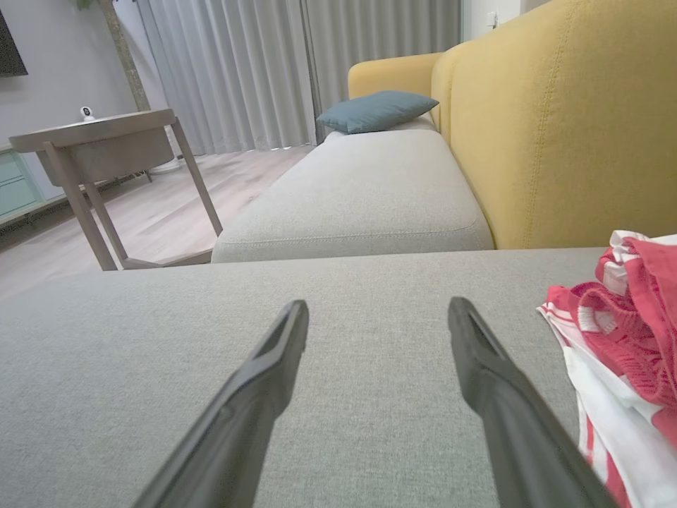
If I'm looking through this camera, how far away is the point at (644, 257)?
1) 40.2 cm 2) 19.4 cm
2) 19.4 cm
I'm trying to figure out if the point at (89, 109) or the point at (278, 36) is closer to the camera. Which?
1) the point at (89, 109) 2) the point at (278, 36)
1) the point at (89, 109)
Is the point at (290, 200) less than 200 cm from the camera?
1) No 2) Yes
2) Yes
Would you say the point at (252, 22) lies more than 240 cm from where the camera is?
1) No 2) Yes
2) Yes
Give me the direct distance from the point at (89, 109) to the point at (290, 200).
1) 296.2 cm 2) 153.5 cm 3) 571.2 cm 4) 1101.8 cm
1) 296.2 cm
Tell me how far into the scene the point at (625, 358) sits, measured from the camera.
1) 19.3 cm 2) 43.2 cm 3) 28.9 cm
1) 19.3 cm
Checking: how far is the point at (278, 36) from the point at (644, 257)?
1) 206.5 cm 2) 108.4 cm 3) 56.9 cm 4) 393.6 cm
4) 393.6 cm
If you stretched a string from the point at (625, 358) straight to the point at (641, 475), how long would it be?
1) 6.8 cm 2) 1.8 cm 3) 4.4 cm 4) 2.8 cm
1) 6.8 cm
